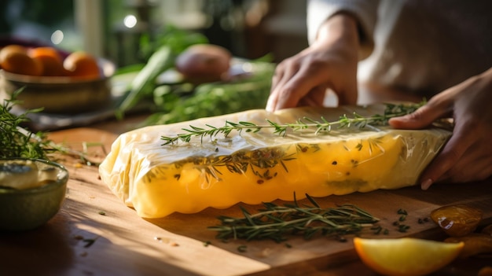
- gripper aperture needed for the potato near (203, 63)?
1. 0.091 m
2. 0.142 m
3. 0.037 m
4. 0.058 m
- 4. 0.058 m
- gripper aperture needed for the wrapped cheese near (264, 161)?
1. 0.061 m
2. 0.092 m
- 2. 0.092 m
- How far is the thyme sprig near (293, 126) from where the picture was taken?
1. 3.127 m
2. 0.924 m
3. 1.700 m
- 2. 0.924 m
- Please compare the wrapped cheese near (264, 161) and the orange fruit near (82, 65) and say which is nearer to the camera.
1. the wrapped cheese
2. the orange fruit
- 1. the wrapped cheese
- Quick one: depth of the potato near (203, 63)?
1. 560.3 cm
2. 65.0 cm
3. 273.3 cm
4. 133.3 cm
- 4. 133.3 cm
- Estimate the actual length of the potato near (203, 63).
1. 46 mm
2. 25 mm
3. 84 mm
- 3. 84 mm
